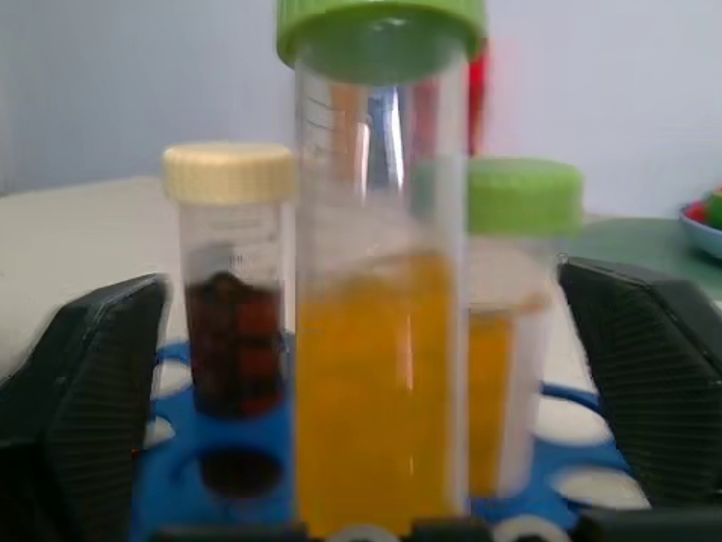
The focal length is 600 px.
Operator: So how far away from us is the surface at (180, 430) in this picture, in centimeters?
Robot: About 18.2cm.
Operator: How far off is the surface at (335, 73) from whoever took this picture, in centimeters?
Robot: About 9.2cm.
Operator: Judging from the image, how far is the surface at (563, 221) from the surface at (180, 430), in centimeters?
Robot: About 12.8cm.
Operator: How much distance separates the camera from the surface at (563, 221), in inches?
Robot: About 4.7in.
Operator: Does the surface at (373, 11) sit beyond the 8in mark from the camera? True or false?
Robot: False.
